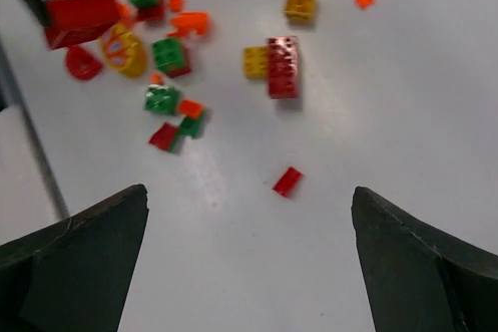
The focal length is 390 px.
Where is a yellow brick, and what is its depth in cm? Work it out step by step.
Pixel: (300, 4)
Edge pixels: (286, 4), (316, 8)
Size in the image = sqrt((316 - 286)**2 + (8 - 4)**2) = 30 px
Physical size ~ 3.4 cm
Depth = focal length * physical size / size in the image = 390 * 3.4 / 30 = 44.2 cm
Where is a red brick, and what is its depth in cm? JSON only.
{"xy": [283, 65], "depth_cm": 41.6}
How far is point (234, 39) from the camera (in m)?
0.47
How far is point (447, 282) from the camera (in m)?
0.07
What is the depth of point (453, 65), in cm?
41.2
